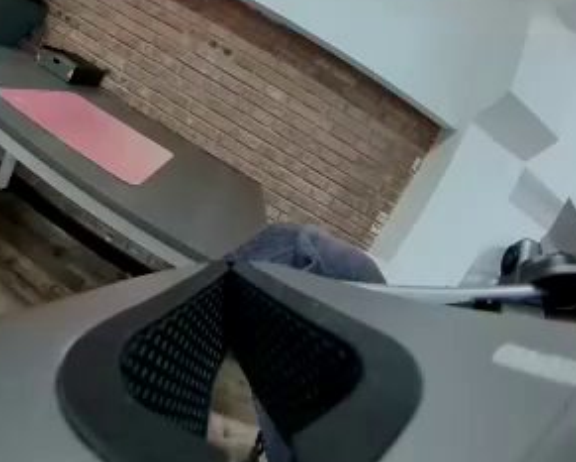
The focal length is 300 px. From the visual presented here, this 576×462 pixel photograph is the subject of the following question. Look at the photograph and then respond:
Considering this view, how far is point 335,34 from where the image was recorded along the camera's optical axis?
1.03 meters

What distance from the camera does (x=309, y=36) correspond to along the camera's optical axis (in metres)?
1.05

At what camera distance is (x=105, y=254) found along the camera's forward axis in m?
1.39

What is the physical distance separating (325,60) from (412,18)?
1.400ft

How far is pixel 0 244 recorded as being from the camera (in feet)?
3.22

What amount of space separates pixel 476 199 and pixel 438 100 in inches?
19.02

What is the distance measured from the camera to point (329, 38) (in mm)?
1029

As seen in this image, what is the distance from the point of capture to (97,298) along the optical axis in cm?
7.9

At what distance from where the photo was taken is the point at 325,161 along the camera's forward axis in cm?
136.4

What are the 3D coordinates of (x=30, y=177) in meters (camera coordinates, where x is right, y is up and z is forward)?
(-1.289, 0.176, 1.174)

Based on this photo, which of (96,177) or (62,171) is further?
(96,177)

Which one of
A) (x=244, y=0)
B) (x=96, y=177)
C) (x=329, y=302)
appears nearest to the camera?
(x=329, y=302)

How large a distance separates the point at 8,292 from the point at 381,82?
174.3 cm

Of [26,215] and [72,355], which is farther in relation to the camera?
[26,215]

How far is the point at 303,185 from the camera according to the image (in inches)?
54.84

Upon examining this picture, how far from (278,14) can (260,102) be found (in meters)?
0.39

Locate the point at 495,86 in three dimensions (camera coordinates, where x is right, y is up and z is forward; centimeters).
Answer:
(101.4, 58.8, 120.1)

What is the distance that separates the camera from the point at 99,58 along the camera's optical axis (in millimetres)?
1025

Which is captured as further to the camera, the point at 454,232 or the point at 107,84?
the point at 454,232

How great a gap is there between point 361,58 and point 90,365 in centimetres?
129.3

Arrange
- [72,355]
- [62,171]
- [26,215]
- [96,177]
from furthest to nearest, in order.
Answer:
[26,215] > [96,177] > [62,171] > [72,355]

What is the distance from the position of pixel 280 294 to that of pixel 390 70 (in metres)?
1.29

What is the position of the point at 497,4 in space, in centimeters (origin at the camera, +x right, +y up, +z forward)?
(107.1, 94.4, 104.3)
